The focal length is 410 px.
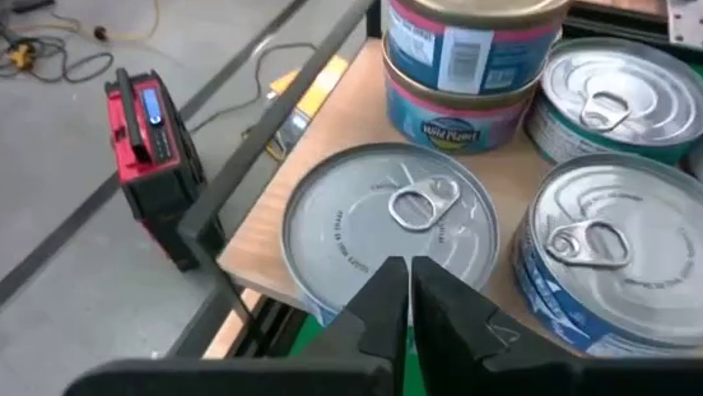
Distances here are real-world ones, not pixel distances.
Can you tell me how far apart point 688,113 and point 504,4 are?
11.4cm

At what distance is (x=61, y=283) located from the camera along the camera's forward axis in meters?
1.279

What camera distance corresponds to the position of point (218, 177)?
0.178 m

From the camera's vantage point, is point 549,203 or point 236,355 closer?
point 549,203

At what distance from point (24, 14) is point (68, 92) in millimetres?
768

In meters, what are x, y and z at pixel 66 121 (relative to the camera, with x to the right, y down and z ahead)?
(-1.144, -0.308, 1.706)

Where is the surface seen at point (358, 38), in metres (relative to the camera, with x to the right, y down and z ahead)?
(0.005, -0.112, 0.291)

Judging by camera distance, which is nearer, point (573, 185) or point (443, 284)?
point (443, 284)

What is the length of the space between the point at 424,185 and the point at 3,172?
1.900 metres

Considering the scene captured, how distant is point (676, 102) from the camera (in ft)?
0.650

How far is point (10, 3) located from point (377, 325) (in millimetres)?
2991

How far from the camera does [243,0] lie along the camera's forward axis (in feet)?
7.268

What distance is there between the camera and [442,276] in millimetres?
89

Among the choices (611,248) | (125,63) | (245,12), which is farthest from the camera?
(245,12)

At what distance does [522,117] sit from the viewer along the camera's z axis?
233 millimetres

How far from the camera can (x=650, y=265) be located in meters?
0.145

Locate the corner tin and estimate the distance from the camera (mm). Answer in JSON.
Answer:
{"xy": [387, 223], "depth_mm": 163}

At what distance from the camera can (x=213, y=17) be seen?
6.989 feet
